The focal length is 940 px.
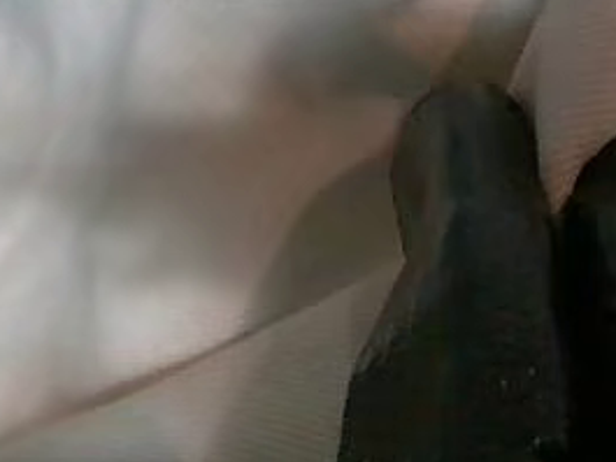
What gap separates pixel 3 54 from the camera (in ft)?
0.41

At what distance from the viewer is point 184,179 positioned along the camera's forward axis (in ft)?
0.39

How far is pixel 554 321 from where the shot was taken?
6.3cm

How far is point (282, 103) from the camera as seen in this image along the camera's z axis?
0.365ft

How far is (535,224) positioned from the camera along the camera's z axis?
0.07 metres

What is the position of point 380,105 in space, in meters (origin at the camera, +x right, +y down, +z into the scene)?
(0.008, -0.015, 0.108)

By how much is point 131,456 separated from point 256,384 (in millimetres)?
14

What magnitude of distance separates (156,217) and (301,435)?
0.03 metres

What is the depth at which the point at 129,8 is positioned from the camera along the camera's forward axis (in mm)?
114

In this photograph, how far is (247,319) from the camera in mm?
113

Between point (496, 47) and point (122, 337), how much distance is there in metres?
0.06

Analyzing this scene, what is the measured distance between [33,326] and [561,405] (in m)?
0.08

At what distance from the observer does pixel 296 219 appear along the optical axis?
11.2 cm

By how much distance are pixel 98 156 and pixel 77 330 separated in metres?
0.02

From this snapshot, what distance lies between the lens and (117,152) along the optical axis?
0.397ft

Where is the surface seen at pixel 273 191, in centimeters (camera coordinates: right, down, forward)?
(-0.4, -0.5, 11.4)

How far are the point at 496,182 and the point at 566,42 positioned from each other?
16mm

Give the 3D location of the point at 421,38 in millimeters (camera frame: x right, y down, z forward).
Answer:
(12, -21, 101)
